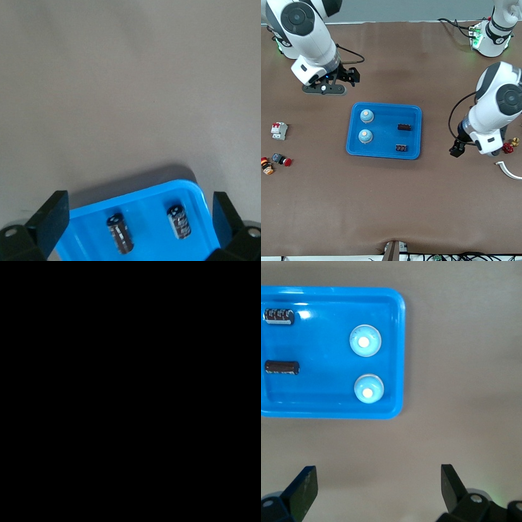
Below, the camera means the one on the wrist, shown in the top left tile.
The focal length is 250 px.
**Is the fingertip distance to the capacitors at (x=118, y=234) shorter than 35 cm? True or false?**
true

